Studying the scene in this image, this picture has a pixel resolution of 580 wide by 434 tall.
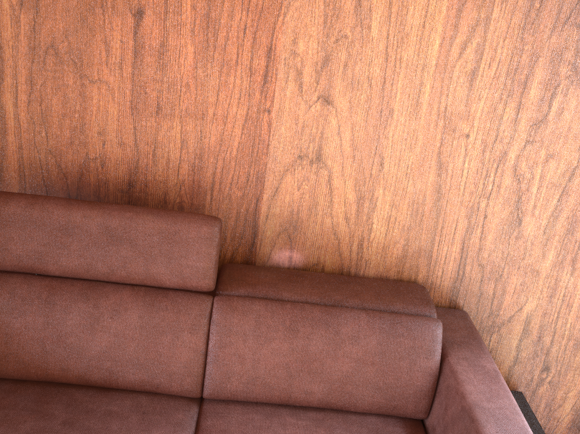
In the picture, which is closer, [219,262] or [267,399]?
[267,399]

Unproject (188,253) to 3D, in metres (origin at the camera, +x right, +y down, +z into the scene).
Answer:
(-0.27, 0.10, 1.71)

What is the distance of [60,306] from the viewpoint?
5.52 feet

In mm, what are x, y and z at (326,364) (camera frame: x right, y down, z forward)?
(98, 399, 1702)

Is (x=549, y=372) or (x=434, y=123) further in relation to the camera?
(x=549, y=372)

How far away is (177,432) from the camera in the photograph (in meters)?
1.57

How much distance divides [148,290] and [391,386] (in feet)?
2.33

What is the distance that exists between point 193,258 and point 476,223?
2.84ft

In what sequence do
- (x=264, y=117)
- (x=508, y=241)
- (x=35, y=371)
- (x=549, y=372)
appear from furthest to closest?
(x=549, y=372), (x=508, y=241), (x=264, y=117), (x=35, y=371)

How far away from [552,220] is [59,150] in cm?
149

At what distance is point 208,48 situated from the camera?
1752mm

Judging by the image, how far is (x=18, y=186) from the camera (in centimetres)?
189

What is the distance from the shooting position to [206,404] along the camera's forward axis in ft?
5.55

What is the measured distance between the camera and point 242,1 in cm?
171

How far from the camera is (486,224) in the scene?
1.94 metres

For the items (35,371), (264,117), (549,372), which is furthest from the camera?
(549,372)

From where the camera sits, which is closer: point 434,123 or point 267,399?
point 267,399

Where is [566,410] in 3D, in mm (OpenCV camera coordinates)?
(964, 673, 2188)

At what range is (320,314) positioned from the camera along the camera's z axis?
1736mm

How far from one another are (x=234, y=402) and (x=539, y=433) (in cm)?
97

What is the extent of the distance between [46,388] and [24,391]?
0.05 metres

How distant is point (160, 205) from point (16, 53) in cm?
57

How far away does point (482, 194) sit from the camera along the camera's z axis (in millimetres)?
1906
